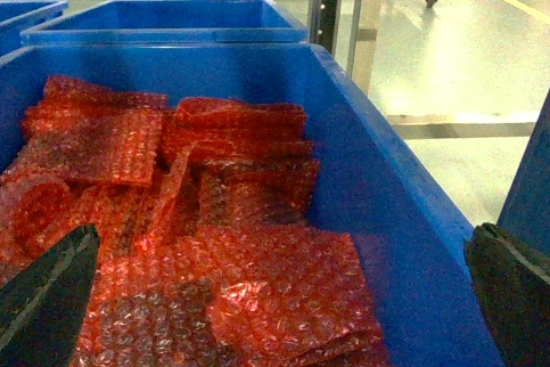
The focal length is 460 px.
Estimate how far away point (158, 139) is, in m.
0.442
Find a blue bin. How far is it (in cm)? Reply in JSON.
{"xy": [130, 21], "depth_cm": 96.1}
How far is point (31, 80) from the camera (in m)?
0.507
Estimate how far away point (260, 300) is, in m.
0.243
